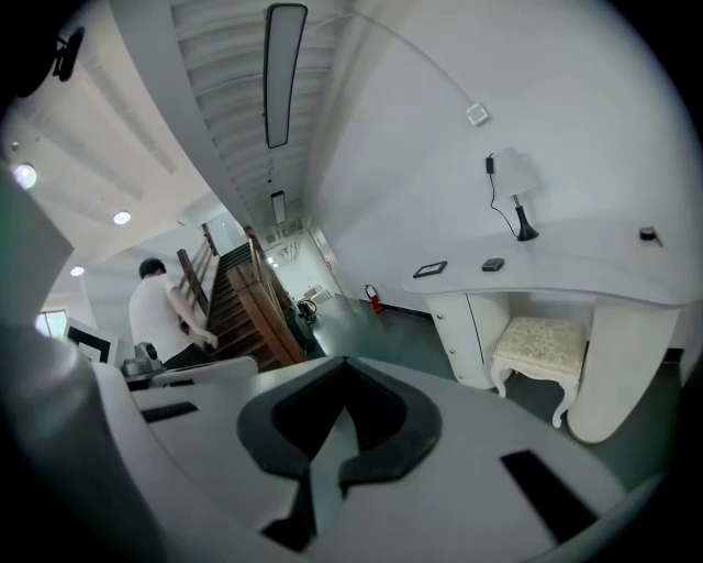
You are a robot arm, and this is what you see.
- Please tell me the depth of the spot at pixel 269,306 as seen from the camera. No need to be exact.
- 102 cm.
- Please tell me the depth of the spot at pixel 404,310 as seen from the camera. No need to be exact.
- 207 cm.
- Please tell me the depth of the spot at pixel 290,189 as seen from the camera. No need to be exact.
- 288 cm.
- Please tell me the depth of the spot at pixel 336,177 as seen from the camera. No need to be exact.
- 185 cm.
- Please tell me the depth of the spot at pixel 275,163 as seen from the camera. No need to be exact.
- 197 cm.
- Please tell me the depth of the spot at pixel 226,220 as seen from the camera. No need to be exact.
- 373 cm.
